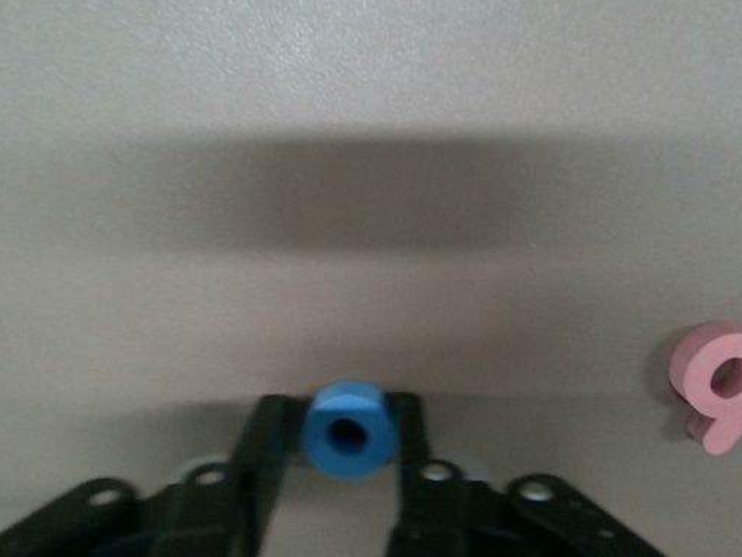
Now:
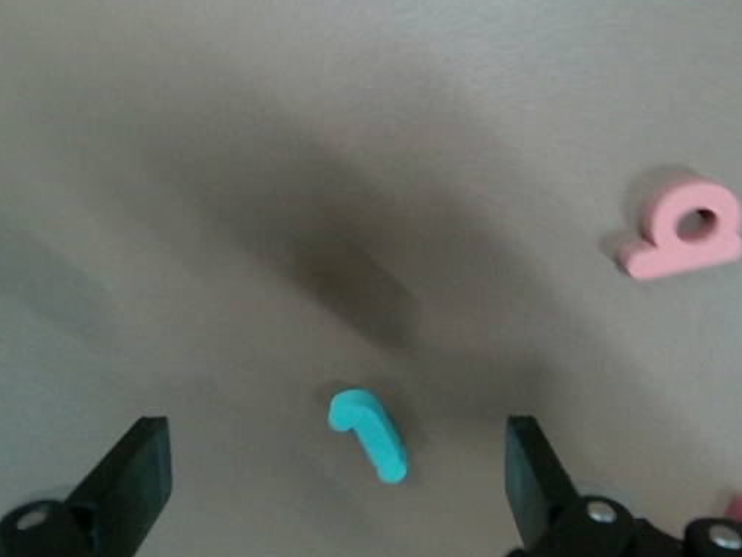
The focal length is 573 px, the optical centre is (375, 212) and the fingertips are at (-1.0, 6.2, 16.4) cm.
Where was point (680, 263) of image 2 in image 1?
[741, 423]
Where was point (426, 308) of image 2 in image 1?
out of view
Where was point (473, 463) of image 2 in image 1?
out of view
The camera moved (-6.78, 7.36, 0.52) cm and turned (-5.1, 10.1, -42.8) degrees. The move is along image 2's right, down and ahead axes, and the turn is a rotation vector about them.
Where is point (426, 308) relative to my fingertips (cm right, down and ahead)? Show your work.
Same point in image 1: out of view, so can't triangulate
Depth ≈ 17.4 cm
Right of the camera = (x − centre x) × depth / focal length = (426 − 375) × 17.4 / 573 = 1.5 cm
Down from the camera = (y − centre y) × depth / focal length = (308 − 212) × 17.4 / 573 = 2.9 cm
From the fingertips = (right, down, depth) − fingertips = (1.5, 2.9, 17.4) − (-1.0, 6.2, 16.4) = (2.5, -3.3, 1.0) cm
Would closing now pinch that exact spot? no
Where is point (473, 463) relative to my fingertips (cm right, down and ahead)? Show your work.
Same point in image 1: out of view, so can't triangulate
Depth ≈ 18.9 cm
Right of the camera = (x − centre x) × depth / focal length = (473 − 375) × 18.9 / 573 = 3.2 cm
Down from the camera = (y − centre y) × depth / focal length = (463 − 212) × 18.9 / 573 = 8.3 cm
From the fingertips = (right, down, depth) − fingertips = (3.2, 8.3, 18.9) − (-1.0, 6.2, 16.4) = (4.2, 2.1, 2.5) cm
Would closing now pinch that exact spot? no
